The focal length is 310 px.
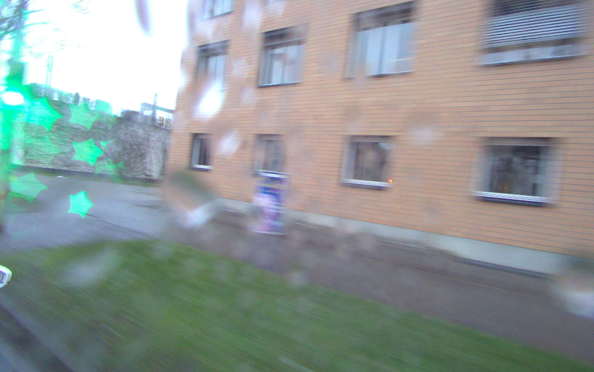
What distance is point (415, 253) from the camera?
790 centimetres

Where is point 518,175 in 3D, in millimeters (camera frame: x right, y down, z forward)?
(8287, -677, 11474)

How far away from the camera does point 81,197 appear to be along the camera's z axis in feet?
37.5

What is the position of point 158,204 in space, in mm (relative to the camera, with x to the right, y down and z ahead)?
(-5396, 390, 11796)

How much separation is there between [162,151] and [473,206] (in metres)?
32.6

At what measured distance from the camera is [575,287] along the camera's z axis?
607cm

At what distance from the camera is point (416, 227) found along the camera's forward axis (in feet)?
27.7

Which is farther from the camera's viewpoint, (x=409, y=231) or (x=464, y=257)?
(x=409, y=231)

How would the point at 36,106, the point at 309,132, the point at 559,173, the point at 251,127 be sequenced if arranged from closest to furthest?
the point at 559,173, the point at 309,132, the point at 251,127, the point at 36,106

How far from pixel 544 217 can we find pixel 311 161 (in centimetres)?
636

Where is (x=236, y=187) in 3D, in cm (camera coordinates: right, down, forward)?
(-245, -25, 1204)

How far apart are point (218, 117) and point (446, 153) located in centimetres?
879

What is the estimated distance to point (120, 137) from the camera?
97.5 feet

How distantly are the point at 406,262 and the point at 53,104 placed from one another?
30135 millimetres

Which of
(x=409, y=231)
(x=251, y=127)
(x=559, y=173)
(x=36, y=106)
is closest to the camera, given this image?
(x=559, y=173)

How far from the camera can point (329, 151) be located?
997cm

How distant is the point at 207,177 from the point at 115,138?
21.7 meters

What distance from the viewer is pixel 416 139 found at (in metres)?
8.57

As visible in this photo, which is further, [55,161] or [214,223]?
[55,161]

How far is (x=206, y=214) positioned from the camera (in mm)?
10663

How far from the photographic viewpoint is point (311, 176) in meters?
10.3

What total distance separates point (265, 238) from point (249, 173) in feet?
14.1

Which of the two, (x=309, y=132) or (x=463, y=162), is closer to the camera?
(x=463, y=162)
